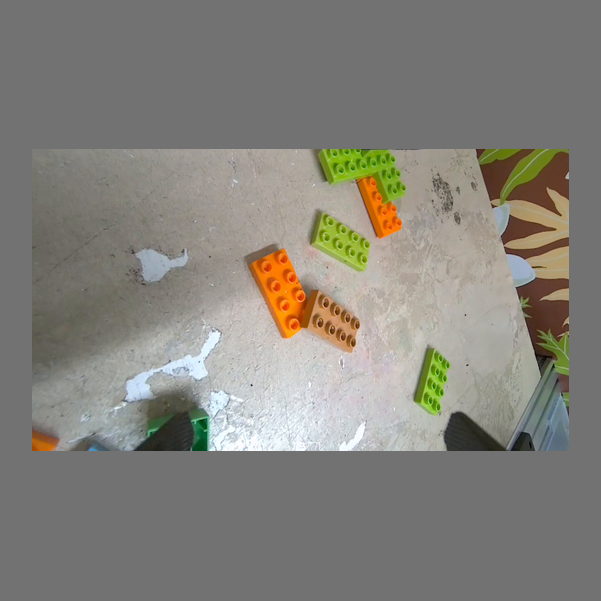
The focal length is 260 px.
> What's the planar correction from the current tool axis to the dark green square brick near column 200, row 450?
left: 72 mm and down: 67 mm
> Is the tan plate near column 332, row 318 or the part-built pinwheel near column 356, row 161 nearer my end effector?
the tan plate
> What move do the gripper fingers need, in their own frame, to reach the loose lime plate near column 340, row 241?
right: 18 mm, up: 6 mm and forward: 177 mm
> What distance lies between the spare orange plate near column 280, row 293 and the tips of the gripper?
127 mm
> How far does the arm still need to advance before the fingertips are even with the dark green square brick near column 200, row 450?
34 mm
